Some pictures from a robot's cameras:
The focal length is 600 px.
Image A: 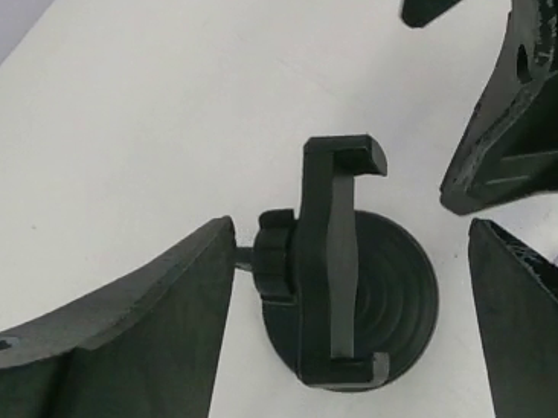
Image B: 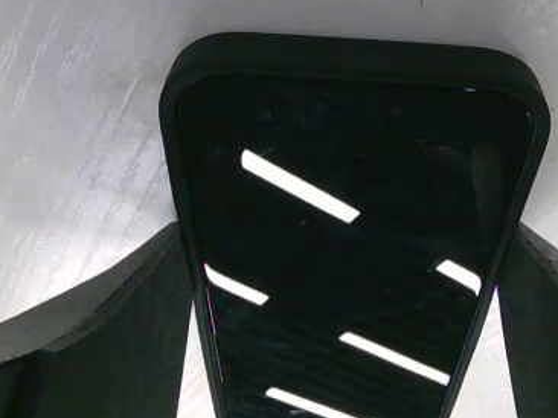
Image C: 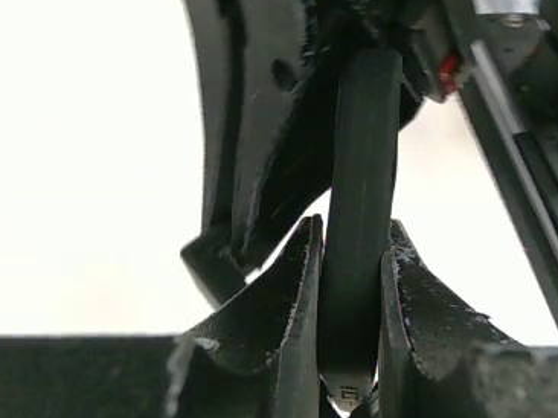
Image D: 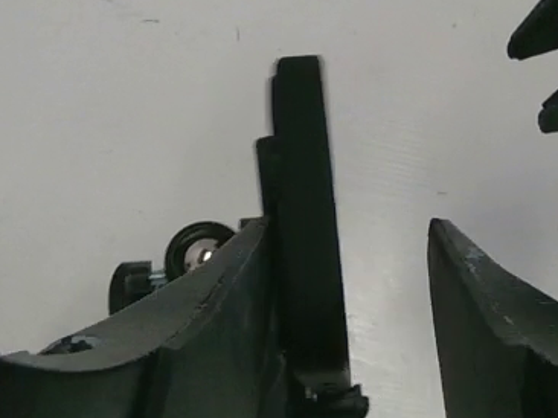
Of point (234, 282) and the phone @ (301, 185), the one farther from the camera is the phone @ (301, 185).
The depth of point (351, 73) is 45cm.
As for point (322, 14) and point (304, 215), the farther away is point (322, 14).
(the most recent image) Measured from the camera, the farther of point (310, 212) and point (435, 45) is point (435, 45).
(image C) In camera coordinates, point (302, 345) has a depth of 8cm.
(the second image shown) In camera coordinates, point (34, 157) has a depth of 14cm.
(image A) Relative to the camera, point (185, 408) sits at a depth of 11cm.
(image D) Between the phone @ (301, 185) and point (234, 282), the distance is 3cm.
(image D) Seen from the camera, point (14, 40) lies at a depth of 47cm.
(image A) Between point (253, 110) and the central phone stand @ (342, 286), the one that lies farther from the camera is point (253, 110).
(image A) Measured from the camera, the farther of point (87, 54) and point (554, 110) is point (87, 54).
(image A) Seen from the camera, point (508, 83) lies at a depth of 14cm.
